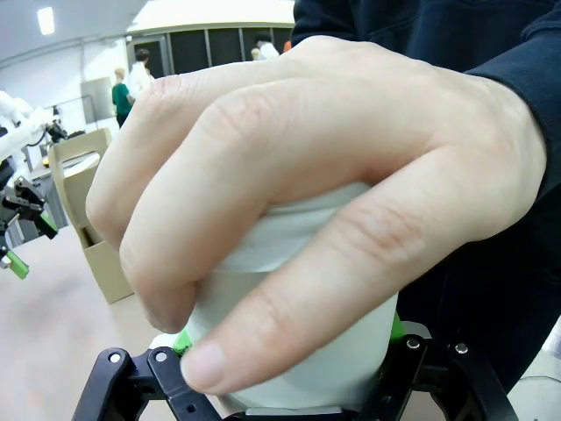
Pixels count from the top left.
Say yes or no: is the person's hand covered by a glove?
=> No, it is bare.
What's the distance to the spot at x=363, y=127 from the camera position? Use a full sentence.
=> The distance between the lens and the spot at x=363, y=127 is 6.4 cm.
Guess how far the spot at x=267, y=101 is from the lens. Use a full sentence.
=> The range from the camera to the spot at x=267, y=101 is 6.2 cm.
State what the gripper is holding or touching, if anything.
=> The gripper's jaws are around a smooth white object that looks like a cup.
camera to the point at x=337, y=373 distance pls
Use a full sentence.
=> Along the camera's viewing axis, the point at x=337, y=373 is 8.5 cm out.
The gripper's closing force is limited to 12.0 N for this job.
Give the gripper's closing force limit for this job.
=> 12.0 N
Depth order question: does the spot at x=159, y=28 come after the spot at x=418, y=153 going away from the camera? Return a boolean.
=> true
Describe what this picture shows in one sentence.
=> A person's hand grips a white object between the black jaws of a gripper, with a brown cardboard item, another robot arm and people in the room behind.
